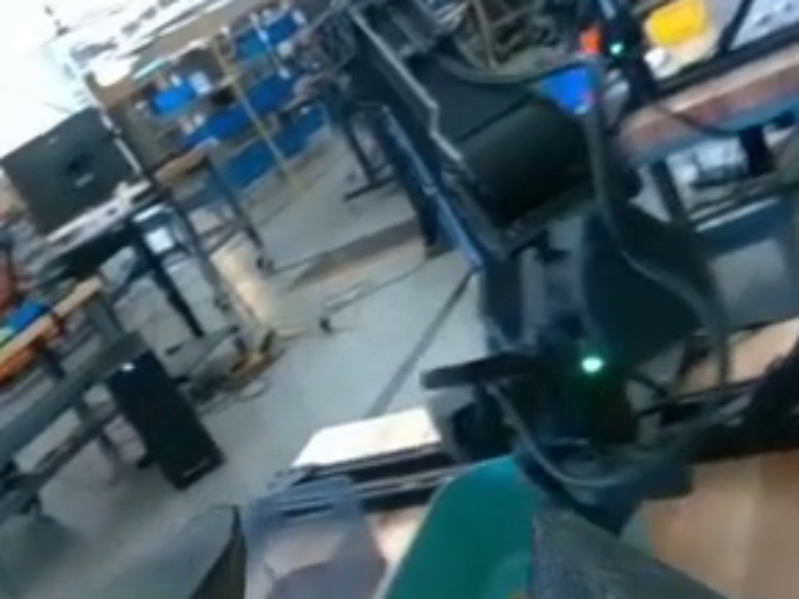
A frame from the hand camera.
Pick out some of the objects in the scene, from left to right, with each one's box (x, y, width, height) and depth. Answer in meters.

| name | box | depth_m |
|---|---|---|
| black computer monitor | [0, 108, 136, 125] | 4.493 |
| black computer tower | [105, 352, 120, 136] | 3.722 |
| blue storage bin | [225, 139, 50, 50] | 5.760 |
| blue storage bin | [247, 75, 47, 39] | 5.453 |

